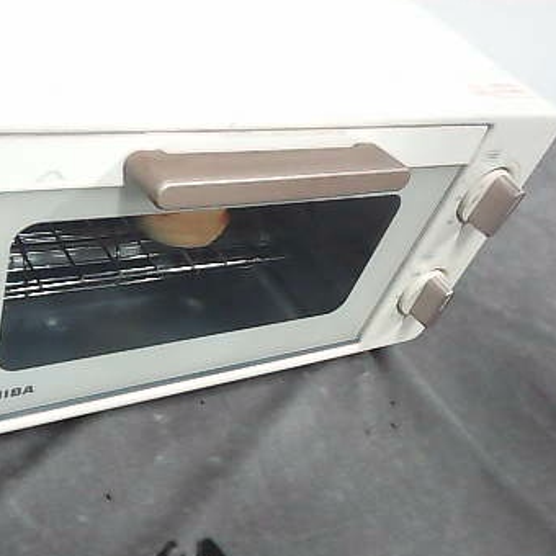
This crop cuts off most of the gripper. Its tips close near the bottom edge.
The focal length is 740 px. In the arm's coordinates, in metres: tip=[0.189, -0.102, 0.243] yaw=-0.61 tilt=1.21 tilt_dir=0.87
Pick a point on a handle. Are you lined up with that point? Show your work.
Handle: pixel (265, 175)
Going straight down, the gripper lands: below the picture
Error right in the picture ≈ 0.036 m
Error up in the picture ≈ 0.195 m
Picture right, in the arm's axes = (cos(yaw), sin(yaw)) = (cos(-0.61), sin(-0.61)) = (0.820, -0.573)
Picture up, in the arm's axes = (-sin(yaw), cos(yaw)) = (0.573, 0.820)
Move = error right * picture right + error up * picture up = 0.036 * (0.820, -0.573) + 0.195 * (0.573, 0.820) = (0.141, 0.139) m
Goal = tip + move = (0.189, -0.102) + (0.141, 0.139) = (0.330, 0.037) m
Distance to move = sqrt(0.141^2 + 0.139^2) = 0.198 m
Lined up (within 0.02 m)? 0.198 >= 0.02, so no
